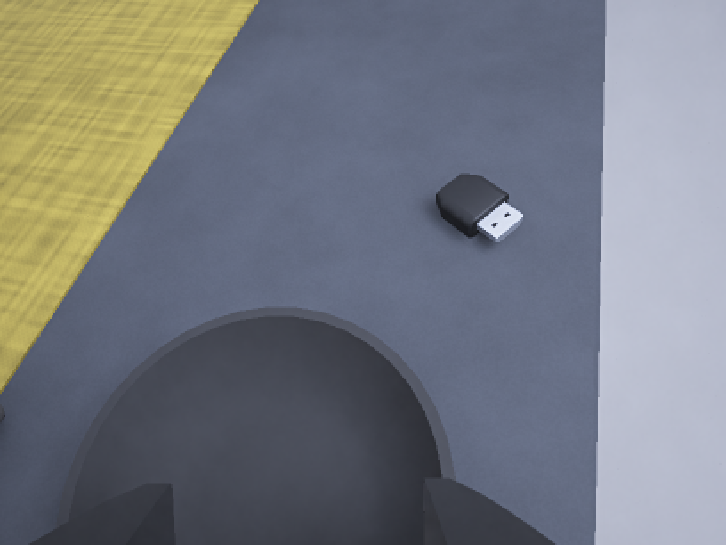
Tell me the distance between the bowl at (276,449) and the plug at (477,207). 10.3 cm
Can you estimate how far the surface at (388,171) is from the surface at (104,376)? 12.8 cm
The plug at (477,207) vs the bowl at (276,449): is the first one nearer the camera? nope
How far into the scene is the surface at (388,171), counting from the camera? 22.1 cm
